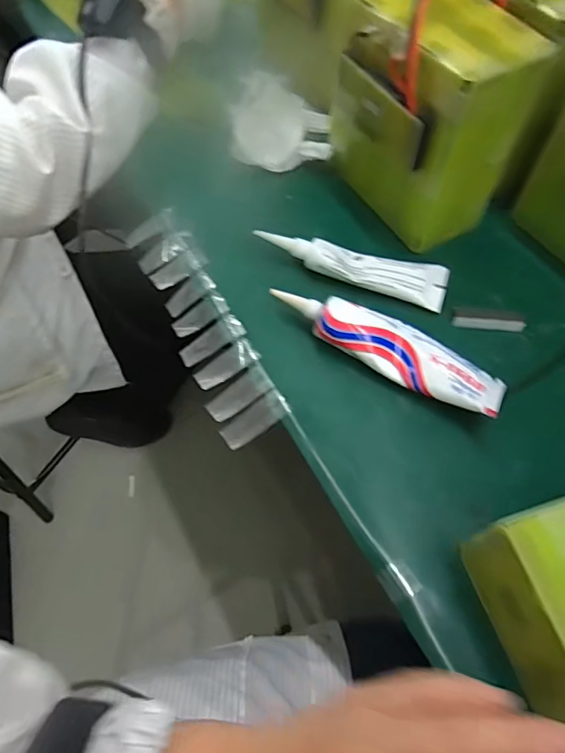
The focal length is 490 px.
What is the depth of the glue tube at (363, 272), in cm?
39.0
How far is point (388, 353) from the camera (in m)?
0.33
